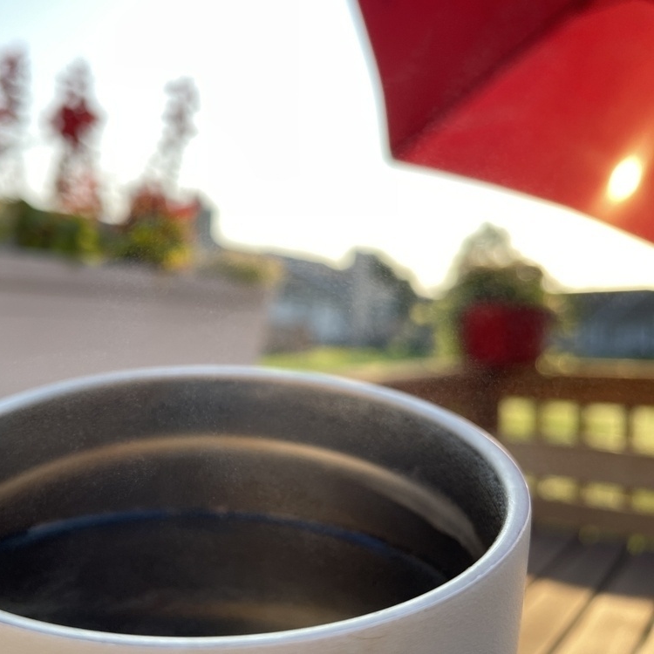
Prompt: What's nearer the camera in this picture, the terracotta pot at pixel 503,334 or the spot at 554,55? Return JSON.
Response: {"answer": "spot at 554,55"}

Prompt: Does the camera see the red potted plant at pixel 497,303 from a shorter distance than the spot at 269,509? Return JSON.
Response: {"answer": false}

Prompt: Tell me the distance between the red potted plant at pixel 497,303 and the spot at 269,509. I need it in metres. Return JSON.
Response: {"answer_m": 2.13}

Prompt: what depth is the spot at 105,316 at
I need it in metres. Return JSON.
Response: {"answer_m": 2.16}

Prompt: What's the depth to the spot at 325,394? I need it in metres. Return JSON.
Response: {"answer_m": 1.17}

